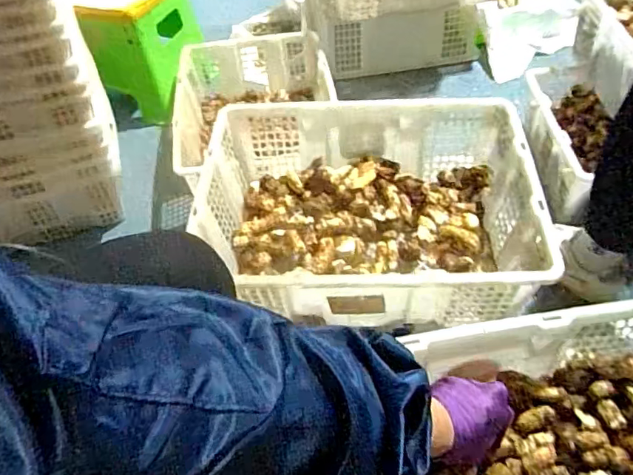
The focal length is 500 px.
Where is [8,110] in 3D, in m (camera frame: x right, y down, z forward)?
(-0.518, -0.213, 0.844)

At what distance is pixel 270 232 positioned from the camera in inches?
33.02

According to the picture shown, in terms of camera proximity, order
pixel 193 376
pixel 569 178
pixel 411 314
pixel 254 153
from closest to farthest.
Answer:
1. pixel 193 376
2. pixel 411 314
3. pixel 254 153
4. pixel 569 178

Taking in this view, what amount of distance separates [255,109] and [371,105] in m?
0.191

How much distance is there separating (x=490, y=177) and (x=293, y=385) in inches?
25.50

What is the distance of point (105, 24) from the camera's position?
3.883 ft

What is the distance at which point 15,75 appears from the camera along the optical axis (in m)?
0.805

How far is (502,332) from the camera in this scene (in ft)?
1.824

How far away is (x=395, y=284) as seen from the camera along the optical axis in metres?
0.603

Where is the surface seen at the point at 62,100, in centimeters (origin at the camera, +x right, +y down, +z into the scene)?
(-43.8, -23.5, 86.4)

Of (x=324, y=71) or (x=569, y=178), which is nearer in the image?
(x=569, y=178)

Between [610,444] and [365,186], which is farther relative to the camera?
[365,186]

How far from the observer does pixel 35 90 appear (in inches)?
32.84

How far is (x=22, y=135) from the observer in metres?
0.882

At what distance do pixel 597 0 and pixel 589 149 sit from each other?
29.0 centimetres

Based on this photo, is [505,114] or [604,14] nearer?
[505,114]

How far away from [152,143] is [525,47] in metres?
1.064

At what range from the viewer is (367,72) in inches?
56.24

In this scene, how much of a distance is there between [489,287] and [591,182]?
17.67 inches

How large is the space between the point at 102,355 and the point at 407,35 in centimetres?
134.4

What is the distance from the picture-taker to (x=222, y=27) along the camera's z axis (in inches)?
64.69

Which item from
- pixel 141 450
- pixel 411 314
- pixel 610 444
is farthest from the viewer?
pixel 411 314

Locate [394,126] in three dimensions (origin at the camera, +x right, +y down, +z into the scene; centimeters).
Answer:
(13.3, -18.8, 85.3)
